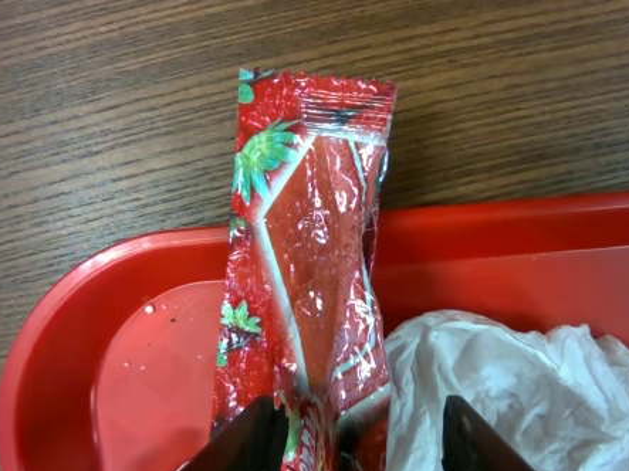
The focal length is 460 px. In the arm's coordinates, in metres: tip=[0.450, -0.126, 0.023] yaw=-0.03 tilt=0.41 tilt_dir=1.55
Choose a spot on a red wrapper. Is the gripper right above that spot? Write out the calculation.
Red wrapper: at (301, 353)
Spot straight below the gripper: (359, 419)
Gap right in the image ~ -0.011 m
Gap up in the image ~ 0.017 m
Image right, in the arm's axes = (cos(yaw), sin(yaw)) = (cos(-0.03), sin(-0.03)) = (1.000, -0.030)
Image up, in the arm's axes = (-sin(yaw), cos(yaw)) = (0.030, 1.000)
Move = gap right * image right + gap up * image up = -0.011 * (1.000, -0.030) + 0.017 * (0.030, 1.000) = (-0.010, 0.017) m
Target = tip + move = (0.450, -0.126) + (-0.010, 0.017) = (0.440, -0.109) m
Length of the move = sqrt((-0.010)**2 + 0.017**2) = 0.01972 m
Lined up (within 0.02 m)? 0.01972 < 0.02, so yes
